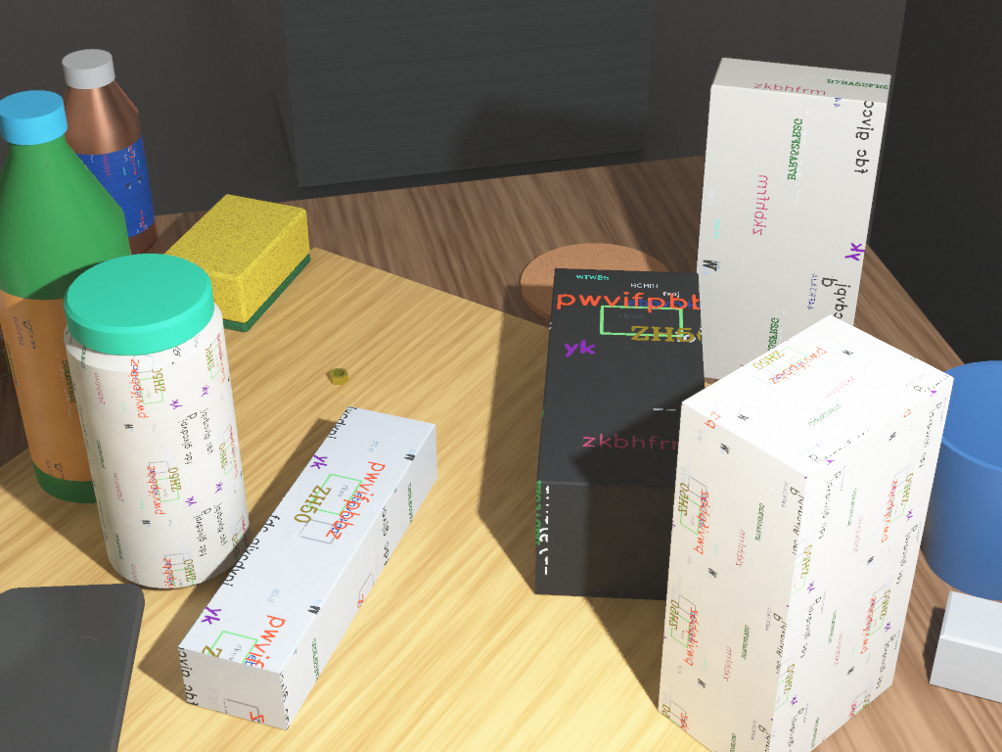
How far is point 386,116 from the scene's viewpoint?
7.784ft

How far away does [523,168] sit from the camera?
2464 millimetres

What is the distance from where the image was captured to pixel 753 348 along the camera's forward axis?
2.884 ft

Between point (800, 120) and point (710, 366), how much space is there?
163 mm

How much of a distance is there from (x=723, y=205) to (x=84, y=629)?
0.39m

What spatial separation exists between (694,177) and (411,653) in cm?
49.5

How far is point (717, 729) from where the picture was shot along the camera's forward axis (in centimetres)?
66.1

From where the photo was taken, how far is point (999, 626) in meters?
0.69

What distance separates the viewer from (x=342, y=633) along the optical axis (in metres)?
0.73

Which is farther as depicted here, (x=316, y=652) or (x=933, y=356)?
(x=933, y=356)

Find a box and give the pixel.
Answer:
[614,429]

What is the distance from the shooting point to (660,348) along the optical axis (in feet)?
2.62

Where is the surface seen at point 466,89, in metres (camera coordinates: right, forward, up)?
(-0.053, 2.377, 0.437)

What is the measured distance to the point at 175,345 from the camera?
677 millimetres

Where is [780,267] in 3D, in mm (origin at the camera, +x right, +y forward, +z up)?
(152, 845, 59)

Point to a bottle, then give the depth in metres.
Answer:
(110, 140), 0.963 metres

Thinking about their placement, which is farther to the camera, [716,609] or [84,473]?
[84,473]

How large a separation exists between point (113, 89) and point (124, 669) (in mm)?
410

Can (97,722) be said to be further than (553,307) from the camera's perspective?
No
